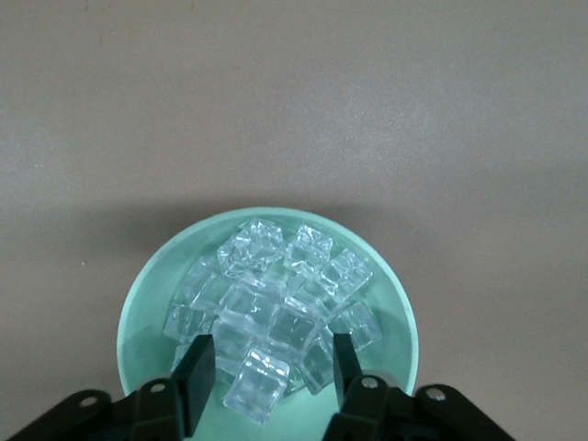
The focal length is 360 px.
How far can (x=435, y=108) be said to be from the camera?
19.8 centimetres

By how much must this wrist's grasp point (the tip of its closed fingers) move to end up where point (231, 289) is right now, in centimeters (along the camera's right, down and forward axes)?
(-2.2, -2.5, 1.7)

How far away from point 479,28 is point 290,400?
227mm

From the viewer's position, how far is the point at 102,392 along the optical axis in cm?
11.1

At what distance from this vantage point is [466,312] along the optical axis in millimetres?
211

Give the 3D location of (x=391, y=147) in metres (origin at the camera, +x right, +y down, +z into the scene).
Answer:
(0.054, -0.042, 0.200)

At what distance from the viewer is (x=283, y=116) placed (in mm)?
199

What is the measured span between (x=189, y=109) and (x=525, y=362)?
0.249 m

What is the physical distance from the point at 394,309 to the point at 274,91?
0.430ft

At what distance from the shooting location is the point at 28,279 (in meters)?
0.210

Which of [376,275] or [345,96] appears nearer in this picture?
[376,275]

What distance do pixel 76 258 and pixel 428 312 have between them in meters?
0.211

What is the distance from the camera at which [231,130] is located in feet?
0.655

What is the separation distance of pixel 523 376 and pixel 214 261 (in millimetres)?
198

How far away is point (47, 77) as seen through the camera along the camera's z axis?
0.646ft

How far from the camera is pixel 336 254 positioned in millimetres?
166

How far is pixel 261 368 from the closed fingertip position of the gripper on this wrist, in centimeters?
2.3

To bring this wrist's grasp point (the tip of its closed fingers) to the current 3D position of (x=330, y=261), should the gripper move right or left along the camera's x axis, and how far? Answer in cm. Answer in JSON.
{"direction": "right", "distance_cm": 2.7}

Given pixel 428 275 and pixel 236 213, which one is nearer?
pixel 236 213

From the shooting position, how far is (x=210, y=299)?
18.1cm

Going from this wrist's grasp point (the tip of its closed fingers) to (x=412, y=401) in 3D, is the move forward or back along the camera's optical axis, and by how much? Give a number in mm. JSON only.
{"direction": "back", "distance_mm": 54}

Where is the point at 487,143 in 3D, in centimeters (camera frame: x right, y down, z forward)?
(10.8, -4.4, 20.0)

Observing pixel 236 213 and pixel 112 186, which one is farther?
pixel 112 186

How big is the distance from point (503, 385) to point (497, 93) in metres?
0.174

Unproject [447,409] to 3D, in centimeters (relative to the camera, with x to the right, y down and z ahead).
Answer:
(4.2, 5.2, 9.9)
